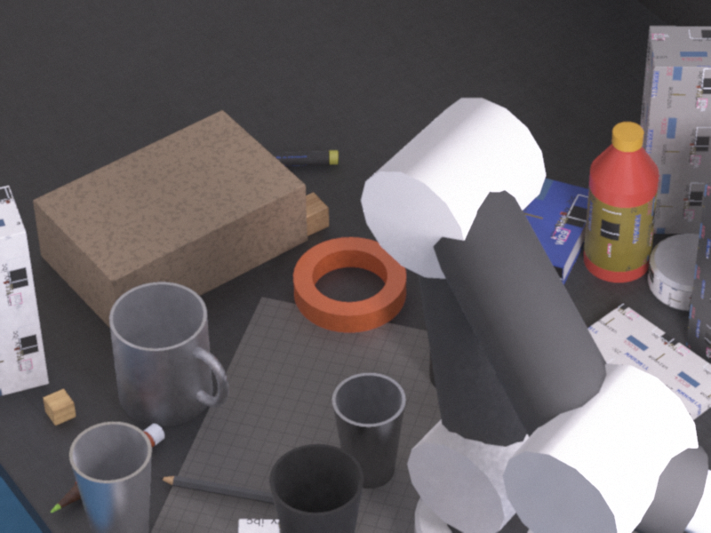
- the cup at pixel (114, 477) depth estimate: 213 cm.
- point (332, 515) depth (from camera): 202 cm.
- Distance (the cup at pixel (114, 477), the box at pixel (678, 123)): 66 cm.
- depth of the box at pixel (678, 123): 232 cm.
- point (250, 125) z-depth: 255 cm.
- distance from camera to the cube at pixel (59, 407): 222 cm.
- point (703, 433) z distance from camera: 222 cm.
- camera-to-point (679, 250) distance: 235 cm.
